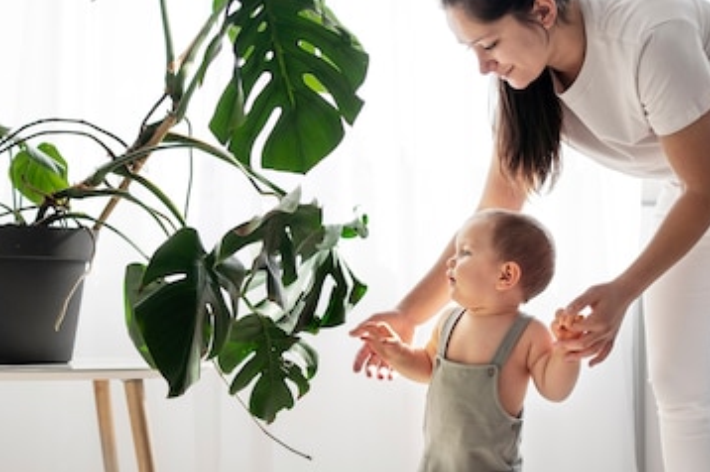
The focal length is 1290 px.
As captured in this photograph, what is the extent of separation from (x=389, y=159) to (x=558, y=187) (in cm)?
34

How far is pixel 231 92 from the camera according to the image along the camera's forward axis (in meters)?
1.81

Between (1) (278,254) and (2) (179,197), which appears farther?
(2) (179,197)

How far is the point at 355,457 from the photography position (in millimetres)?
2512

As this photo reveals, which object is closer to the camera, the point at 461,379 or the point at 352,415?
the point at 461,379

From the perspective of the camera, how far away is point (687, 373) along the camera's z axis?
6.71 feet

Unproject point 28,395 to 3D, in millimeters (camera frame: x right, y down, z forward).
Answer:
(-611, 300, 2432)

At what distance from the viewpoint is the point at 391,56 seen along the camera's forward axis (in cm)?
254

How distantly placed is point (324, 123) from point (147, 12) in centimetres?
79

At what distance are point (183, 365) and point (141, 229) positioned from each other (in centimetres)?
103

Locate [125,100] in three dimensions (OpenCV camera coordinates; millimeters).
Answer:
(-434, -257, 2476)

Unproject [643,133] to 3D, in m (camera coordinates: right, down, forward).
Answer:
(0.42, -0.15, 1.86)

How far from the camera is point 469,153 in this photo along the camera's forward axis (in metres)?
2.55

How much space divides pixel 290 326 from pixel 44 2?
101cm

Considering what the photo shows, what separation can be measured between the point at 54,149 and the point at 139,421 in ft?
1.63

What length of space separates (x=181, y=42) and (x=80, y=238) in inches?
29.1

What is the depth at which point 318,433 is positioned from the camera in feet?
8.19

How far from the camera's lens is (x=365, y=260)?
8.24ft

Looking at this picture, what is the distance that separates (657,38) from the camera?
67.6 inches

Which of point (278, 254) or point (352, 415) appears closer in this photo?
point (278, 254)

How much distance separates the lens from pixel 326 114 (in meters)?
1.84
